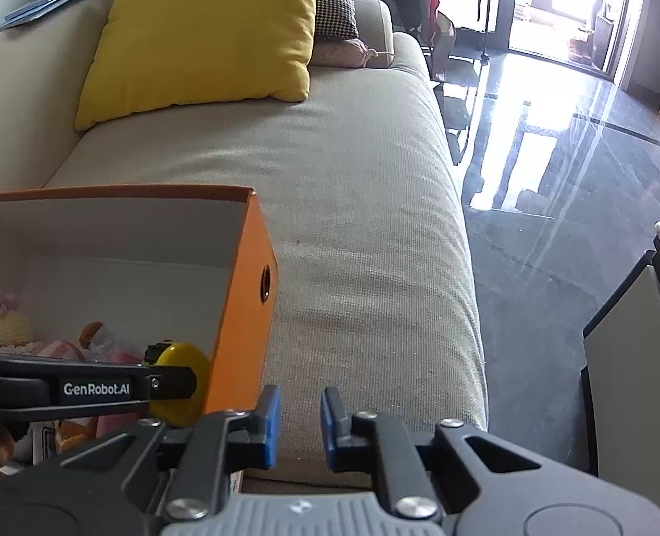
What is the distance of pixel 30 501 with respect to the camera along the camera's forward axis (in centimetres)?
4.3

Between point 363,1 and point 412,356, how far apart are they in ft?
2.690

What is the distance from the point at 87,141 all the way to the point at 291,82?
361mm

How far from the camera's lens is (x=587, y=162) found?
3.903ft

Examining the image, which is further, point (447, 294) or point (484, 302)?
point (484, 302)

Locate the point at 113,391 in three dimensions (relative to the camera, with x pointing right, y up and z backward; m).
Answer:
(-0.084, -0.047, -0.131)

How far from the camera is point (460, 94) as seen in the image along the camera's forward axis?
151.1cm

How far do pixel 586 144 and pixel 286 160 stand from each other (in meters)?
1.406

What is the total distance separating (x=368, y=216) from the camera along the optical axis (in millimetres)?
407

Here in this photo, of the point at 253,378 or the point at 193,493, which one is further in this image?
the point at 253,378

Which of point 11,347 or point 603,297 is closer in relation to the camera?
point 11,347

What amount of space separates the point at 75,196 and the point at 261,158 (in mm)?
252

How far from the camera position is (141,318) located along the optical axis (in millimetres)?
314

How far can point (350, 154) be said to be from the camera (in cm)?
47.5

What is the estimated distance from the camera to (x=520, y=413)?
2.173 ft

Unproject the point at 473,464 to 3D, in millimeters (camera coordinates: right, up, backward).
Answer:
(29, -38, -67)

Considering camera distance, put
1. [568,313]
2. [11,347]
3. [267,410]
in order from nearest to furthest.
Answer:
[267,410], [11,347], [568,313]

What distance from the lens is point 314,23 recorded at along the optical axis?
588 millimetres

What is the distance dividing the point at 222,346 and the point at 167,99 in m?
0.527

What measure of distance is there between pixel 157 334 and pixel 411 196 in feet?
0.994

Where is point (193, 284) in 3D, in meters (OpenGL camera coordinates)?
(-0.119, -0.013, -0.331)

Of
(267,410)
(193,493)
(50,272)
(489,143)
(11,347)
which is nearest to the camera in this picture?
(193,493)

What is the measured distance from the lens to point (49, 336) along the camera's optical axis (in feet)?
0.985
